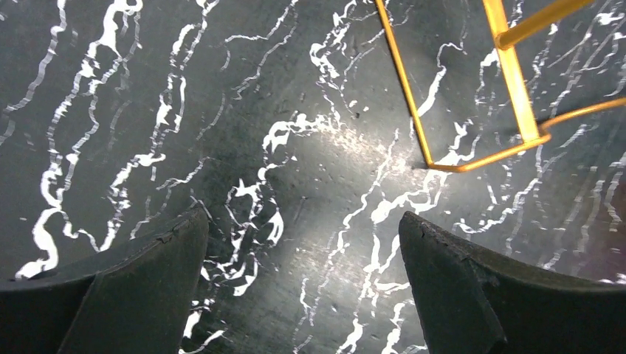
which nearer the spot at pixel (424, 287) vs the spot at pixel (77, 201): spot at pixel (424, 287)
distance between the spot at pixel (424, 287) and the spot at pixel (586, 29) (cm): 29.5
larger camera distance the spot at pixel (83, 335) or the spot at pixel (276, 327): spot at pixel (276, 327)
true distance the spot at pixel (83, 335) to the spot at pixel (91, 127) (cm): 22.8
the spot at pixel (269, 172) camera depth (cm): 25.8
the spot at pixel (91, 127) distance from lens (cm): 24.8
